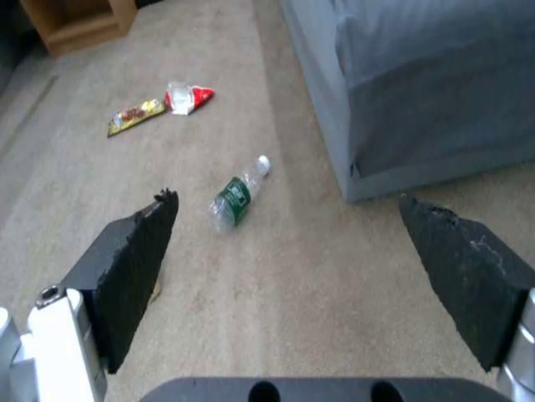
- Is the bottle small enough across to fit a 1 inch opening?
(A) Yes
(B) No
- B
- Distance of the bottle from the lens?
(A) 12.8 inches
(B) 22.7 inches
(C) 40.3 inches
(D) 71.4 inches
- B
